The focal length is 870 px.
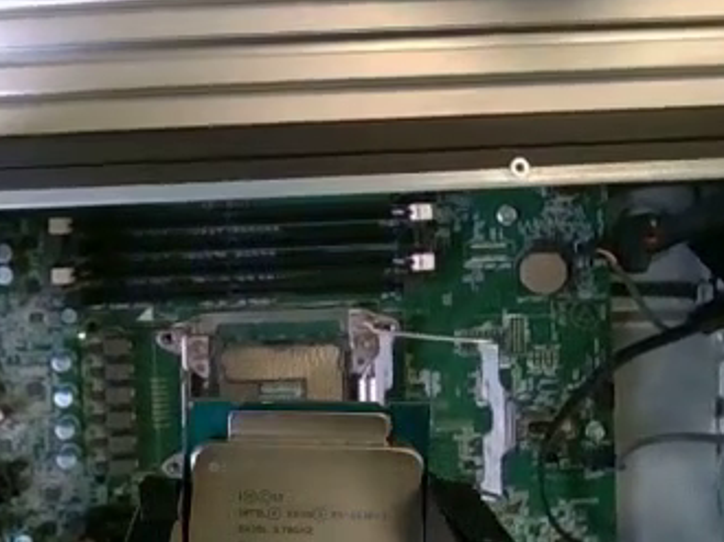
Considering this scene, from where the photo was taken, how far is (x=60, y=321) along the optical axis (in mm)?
358

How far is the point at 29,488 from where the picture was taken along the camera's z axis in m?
0.36

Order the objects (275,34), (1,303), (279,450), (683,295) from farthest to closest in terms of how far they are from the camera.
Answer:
(683,295)
(275,34)
(1,303)
(279,450)

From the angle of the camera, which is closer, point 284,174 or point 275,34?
point 284,174

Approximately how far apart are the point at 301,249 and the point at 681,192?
6.80 inches

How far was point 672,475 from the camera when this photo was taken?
1.354 feet

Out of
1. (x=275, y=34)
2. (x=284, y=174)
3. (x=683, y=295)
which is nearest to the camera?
(x=284, y=174)

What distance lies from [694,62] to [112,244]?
275 millimetres

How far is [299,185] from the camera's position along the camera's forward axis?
218 millimetres

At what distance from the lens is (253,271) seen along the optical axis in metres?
0.37

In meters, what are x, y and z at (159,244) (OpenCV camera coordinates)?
(-0.087, -0.011, 0.360)

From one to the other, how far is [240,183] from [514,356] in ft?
0.67

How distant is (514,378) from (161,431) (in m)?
0.15

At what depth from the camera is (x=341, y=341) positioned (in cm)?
37.1

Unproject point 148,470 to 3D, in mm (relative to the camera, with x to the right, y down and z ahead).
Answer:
(-93, 86, 366)

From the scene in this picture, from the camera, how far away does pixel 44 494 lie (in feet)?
1.18

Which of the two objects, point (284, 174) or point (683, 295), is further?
point (683, 295)

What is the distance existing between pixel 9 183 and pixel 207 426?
96 mm

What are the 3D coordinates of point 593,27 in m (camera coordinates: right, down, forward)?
(0.104, -0.111, 0.406)

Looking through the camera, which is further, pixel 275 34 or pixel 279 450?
pixel 275 34

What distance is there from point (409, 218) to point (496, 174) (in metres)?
0.14

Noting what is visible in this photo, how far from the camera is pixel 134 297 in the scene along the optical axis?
360 millimetres

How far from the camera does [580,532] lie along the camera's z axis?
39.3 cm
